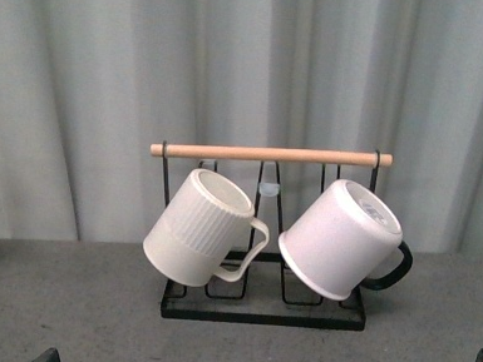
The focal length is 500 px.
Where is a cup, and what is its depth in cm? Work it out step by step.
Location: (188, 243)
Edges: (177, 282), (241, 190)
Size in pixels = √((241 - 177)² + (282 - 190)²) = 112 px
Physical size ≈ 11.3 cm
Distance from the camera = focal length × physical size / size in pixels = 500 × 11.3 / 112 = 50.4 cm
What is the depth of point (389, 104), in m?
0.612
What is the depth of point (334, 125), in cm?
62.5
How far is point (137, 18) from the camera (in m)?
0.542
